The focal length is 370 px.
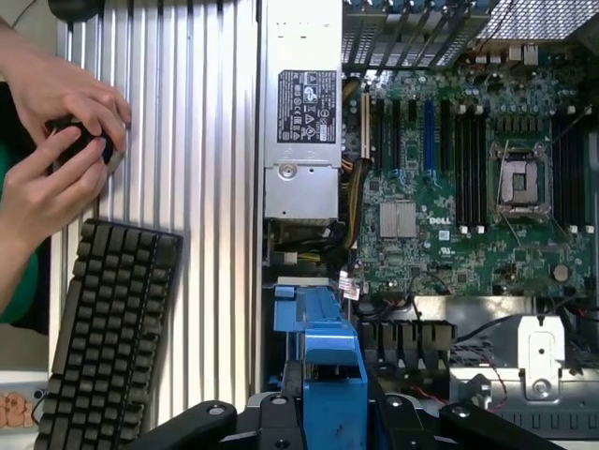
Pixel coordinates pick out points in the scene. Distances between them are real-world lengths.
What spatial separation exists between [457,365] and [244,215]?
0.301 metres

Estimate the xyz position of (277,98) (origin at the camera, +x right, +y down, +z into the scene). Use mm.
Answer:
(-18, -111, 314)

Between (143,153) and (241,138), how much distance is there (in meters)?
0.130

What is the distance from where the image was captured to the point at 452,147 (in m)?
0.457

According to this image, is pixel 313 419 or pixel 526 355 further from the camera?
pixel 526 355

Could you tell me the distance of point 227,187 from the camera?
483 mm

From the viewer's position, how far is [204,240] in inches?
18.92

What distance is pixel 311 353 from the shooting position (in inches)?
4.32

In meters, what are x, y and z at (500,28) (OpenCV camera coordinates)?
(0.226, -0.226, 0.409)

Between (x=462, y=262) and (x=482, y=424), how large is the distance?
1.303 ft

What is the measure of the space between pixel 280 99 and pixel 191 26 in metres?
0.272

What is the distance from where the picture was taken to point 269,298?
1.067ft

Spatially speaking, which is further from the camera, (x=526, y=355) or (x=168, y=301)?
(x=168, y=301)

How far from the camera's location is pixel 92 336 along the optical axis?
1.433 feet

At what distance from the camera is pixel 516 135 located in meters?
0.457

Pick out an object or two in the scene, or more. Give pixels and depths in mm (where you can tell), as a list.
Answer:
- blue carrier [318, 329]
- keyboard [112, 329]: 440 mm

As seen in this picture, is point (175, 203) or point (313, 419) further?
point (175, 203)

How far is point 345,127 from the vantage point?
18.01 inches
